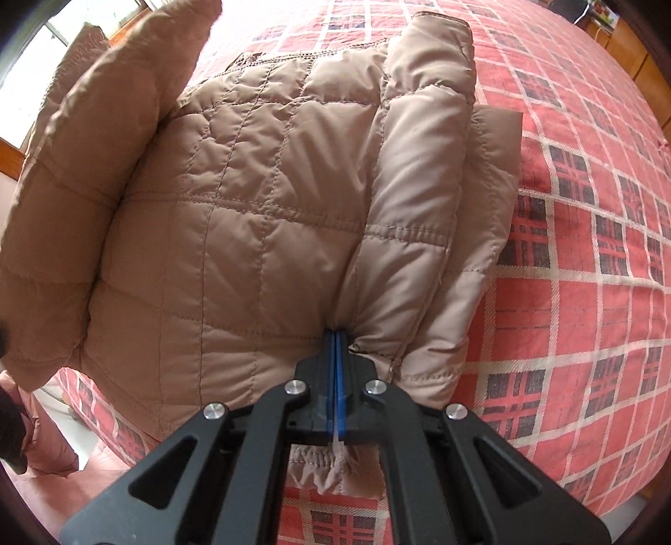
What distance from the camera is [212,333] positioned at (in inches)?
4.49

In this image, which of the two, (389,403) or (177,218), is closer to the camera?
(389,403)

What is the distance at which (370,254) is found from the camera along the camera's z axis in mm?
107

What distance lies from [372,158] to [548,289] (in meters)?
0.128

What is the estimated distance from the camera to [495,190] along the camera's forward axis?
10.4cm

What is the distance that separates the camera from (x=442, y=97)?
0.088 meters

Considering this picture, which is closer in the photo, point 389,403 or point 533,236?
point 389,403

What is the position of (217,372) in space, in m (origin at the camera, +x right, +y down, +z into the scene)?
(-0.060, 0.048, 0.112)

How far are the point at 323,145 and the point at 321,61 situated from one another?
0.070 meters

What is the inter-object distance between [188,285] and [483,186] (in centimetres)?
15.2

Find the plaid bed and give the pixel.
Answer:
(587, 251)

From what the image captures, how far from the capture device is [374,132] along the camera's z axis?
110mm

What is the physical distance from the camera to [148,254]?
11.7 centimetres

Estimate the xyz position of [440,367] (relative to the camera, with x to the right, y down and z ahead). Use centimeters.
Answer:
(4.4, 3.9, 9.9)

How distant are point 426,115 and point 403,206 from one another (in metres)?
0.045

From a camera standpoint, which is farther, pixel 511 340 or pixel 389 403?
pixel 511 340

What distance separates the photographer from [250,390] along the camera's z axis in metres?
0.111

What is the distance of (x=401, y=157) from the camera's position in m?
0.100
